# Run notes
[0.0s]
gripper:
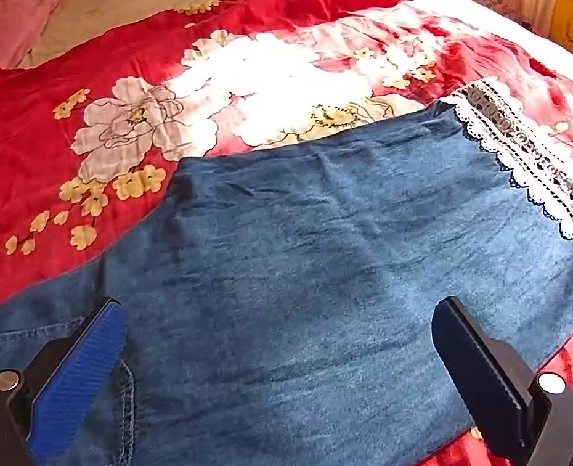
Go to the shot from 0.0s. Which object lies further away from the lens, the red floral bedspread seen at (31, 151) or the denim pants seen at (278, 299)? The red floral bedspread
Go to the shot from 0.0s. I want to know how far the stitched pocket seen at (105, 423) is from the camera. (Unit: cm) 16.9 cm
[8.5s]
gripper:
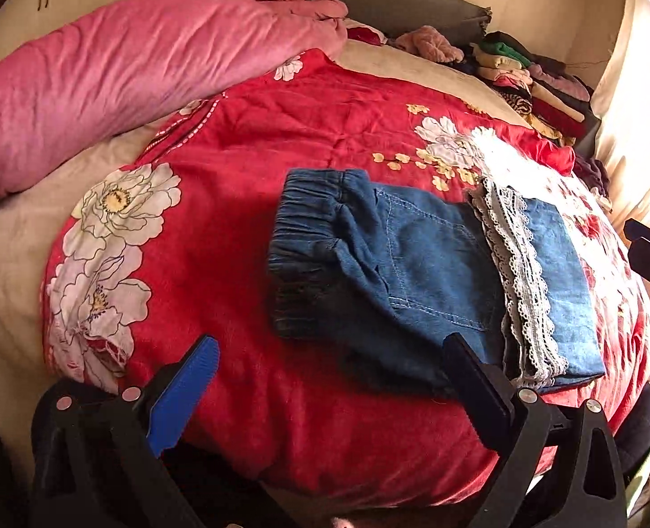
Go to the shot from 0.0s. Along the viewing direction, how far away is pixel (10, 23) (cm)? 57.9 cm
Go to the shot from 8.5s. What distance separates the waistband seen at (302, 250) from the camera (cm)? 14.3 cm
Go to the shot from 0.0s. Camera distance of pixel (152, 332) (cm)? 19.8 cm
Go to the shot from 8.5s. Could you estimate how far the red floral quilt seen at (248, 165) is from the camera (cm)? 24.2 cm
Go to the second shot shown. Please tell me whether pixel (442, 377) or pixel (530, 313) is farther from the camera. Pixel (530, 313)
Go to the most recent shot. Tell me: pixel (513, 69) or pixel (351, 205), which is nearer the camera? Pixel (351, 205)
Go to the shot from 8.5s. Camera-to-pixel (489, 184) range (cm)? 23.9 cm
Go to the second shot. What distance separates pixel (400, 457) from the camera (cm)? 14.2 cm
